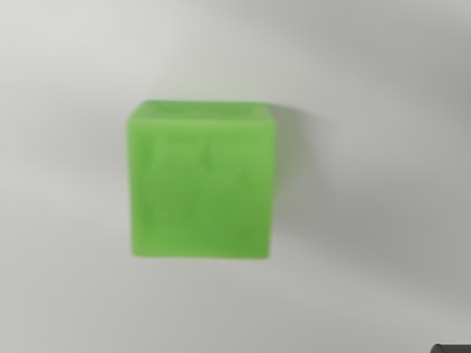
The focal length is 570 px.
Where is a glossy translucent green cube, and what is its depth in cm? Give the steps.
Location: (200, 154)
Edge pixels: (130, 179), (272, 179)
Apparent size = 272 − 130 = 142 px
True size ≈ 5.3 cm
Distance from the camera = focal length × true size / apparent size = 570 × 5.3 / 142 = 21.3 cm
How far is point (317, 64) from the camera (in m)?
0.252
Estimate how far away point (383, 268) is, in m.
0.279
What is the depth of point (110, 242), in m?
0.277
